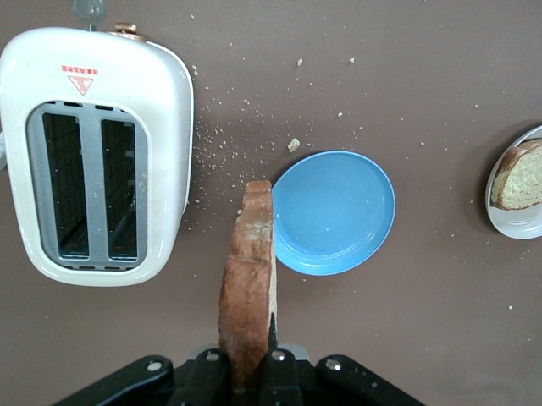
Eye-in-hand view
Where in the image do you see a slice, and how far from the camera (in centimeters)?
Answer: (520, 176), 47.8cm
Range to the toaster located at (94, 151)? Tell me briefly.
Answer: About 26.4cm from the camera.
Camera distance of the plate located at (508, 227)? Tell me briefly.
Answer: Roughly 54.0cm from the viewpoint.
